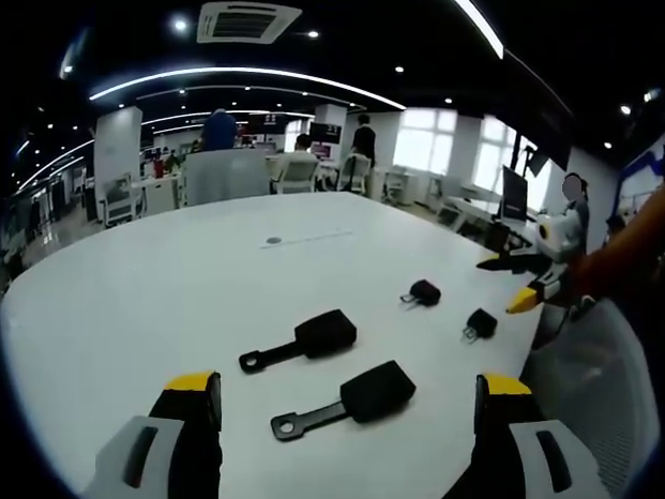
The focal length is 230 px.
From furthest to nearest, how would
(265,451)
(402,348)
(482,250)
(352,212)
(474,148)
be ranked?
(474,148)
(352,212)
(482,250)
(402,348)
(265,451)

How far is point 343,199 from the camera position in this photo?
3.722 feet

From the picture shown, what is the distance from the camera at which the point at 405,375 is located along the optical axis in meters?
0.21

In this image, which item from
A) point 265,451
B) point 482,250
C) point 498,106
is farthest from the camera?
point 498,106

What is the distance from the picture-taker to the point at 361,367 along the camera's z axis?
0.845ft

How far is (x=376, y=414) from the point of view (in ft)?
0.63

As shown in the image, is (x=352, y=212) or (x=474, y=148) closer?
(x=352, y=212)

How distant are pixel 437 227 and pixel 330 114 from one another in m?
5.55

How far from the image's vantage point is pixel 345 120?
5522mm

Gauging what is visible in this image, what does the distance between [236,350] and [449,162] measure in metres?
4.54

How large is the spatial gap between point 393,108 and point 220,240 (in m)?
5.56

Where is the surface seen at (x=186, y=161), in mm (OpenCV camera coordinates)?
(-741, -459, 915)

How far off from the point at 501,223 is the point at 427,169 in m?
3.92

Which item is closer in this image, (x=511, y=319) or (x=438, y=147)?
(x=511, y=319)

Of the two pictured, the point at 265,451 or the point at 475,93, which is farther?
the point at 475,93

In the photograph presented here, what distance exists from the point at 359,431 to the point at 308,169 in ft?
7.99

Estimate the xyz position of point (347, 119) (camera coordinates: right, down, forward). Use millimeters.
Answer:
(364, -3662, 5601)

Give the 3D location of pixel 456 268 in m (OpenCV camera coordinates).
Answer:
(0.329, 0.046, 0.537)

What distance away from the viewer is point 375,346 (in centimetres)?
29.2

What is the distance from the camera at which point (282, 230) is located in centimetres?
66.8

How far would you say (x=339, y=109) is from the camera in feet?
17.24

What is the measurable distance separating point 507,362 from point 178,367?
48.6 cm

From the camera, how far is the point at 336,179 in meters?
3.08
